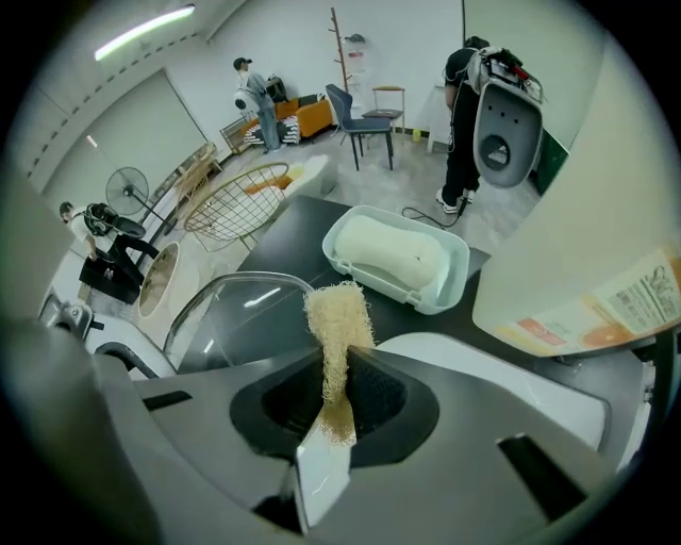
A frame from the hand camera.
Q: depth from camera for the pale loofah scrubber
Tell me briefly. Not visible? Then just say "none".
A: Estimated at 9.9 centimeters.
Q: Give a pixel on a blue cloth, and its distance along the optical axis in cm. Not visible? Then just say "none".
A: none
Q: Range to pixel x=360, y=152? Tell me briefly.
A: Pixel x=360, y=152 sits about 170.5 centimeters away.
